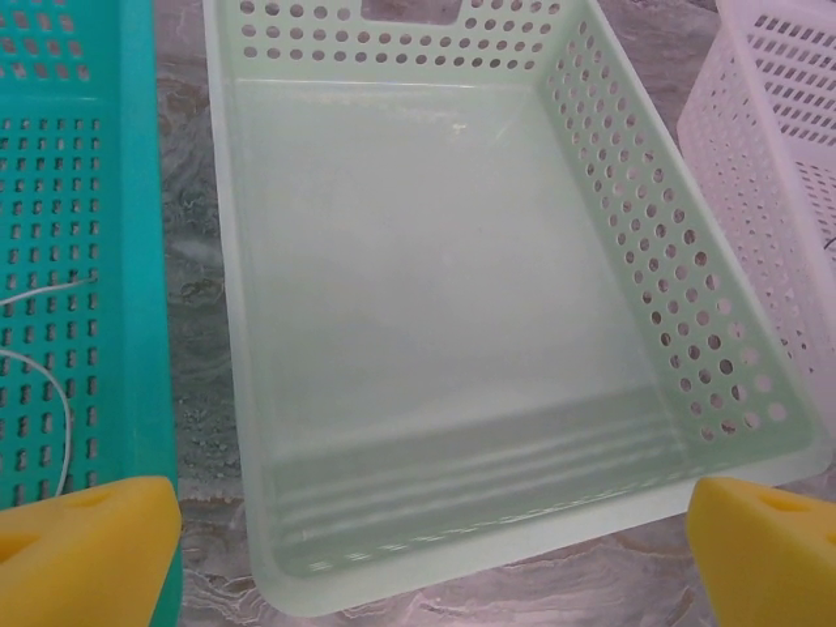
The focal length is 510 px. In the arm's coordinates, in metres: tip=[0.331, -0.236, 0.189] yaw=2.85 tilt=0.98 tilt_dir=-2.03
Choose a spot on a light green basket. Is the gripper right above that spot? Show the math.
Light green basket: at (500, 338)
Going straight down, the gripper lands at: (362, 550)
Error right in the picture ≈ 0.084 m
Error up in the picture ≈ 0.123 m
Picture right, in the arm's axes = (cos(yaw), sin(yaw)) = (cos(2.85), sin(2.85)) = (-0.958, 0.287)
Picture up, in the arm's axes = (-sin(yaw), cos(yaw)) = (-0.287, -0.958)
Move = error right × picture right + error up × picture up = 0.084 × (-0.958, 0.287) + 0.123 × (-0.287, -0.958) = (-0.116, -0.094) m
Goal = tip + move = (0.331, -0.236) + (-0.116, -0.094) = (0.215, -0.330) m
Length of the move = √((-0.116)² + (-0.094)²) = 0.149 m
Lined up (within 0.02 m)? 0.149 ≥ 0.02, so no
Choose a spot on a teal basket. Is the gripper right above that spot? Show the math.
Teal basket: at (80, 160)
Going straight down, the gripper lands at: (362, 550)
Error right in the picture ≈ -0.171 m
Error up in the picture ≈ 0.207 m
Picture right, in the arm's axes = (cos(yaw), sin(yaw)) = (cos(2.85), sin(2.85)) = (-0.958, 0.287)
Picture up, in the arm's axes = (-sin(yaw), cos(yaw)) = (-0.287, -0.958)
Move = error right × picture right + error up × picture up = -0.171 × (-0.958, 0.287) + 0.207 × (-0.287, -0.958) = (0.104, -0.247) m
Goal = tip + move = (0.331, -0.236) + (0.104, -0.247) = (0.435, -0.483) m
Length of the move = √(0.104² + (-0.247)²) = 0.268 m
Lined up (within 0.02 m)? 0.268 ≥ 0.02, so no
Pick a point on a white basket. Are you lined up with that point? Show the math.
White basket: at (759, 116)
Going straight down, the gripper lands at: (362, 550)
Error right in the picture ≈ 0.211 m
Error up in the picture ≈ 0.232 m
Picture right, in the arm's axes = (cos(yaw), sin(yaw)) = (cos(2.85), sin(2.85)) = (-0.958, 0.287)
Picture up, in the arm's axes = (-sin(yaw), cos(yaw)) = (-0.287, -0.958)
Move = error right × picture right + error up × picture up = 0.211 × (-0.958, 0.287) + 0.232 × (-0.287, -0.958) = (-0.269, -0.162) m
Goal = tip + move = (0.331, -0.236) + (-0.269, -0.162) = (0.062, -0.398) m
Length of the move = √((-0.269)² + (-0.162)²) = 0.314 m
Lined up (within 0.02 m)? 0.314 ≥ 0.02, so no
